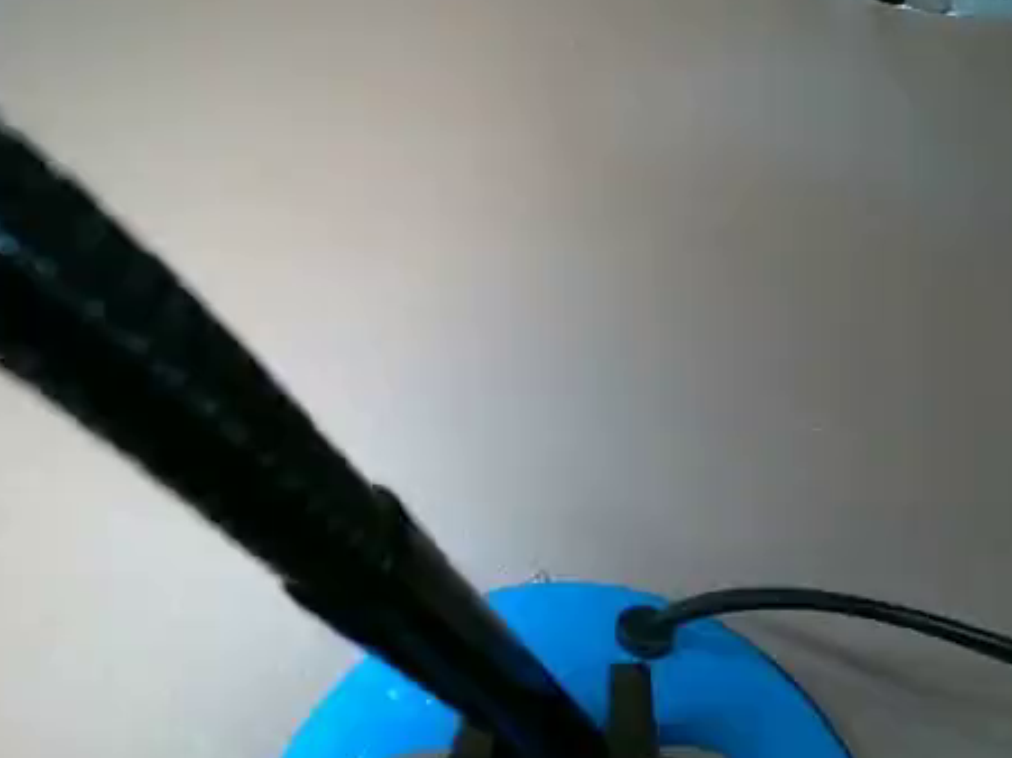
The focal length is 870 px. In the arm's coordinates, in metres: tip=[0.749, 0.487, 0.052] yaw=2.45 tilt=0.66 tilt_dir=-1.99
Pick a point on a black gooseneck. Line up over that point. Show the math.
Black gooseneck: at (402, 588)
Going straight down, the gripper lands at: (570, 702)
Offset right in the image ~ 0.010 m (measured in the arm's xy plane; from this camera angle, the point appears left of the landing spot)
Offset up in the image ~ -0.007 m (measured in the arm's xy plane; from this camera angle, the point appears above the landing spot)
Image right, in the arm's axes = (cos(yaw), sin(yaw)) = (cos(2.45), sin(2.45)) = (-0.770, 0.638)
Image up, in the arm's axes = (-sin(yaw), cos(yaw)) = (-0.638, -0.770)
Move = offset right * image right + offset up * image up = 0.010 * (-0.770, 0.638) + (-0.007) * (-0.638, -0.770) = (-0.003, 0.012) m
New position = tip + move = (0.749, 0.487) + (-0.003, 0.012) = (0.746, 0.499) m
Distance to move = sqrt((-0.003)**2 + 0.012**2) = 0.012 m
Lined up to begin with (within 0.02 m)? 0.012 < 0.02, so yes
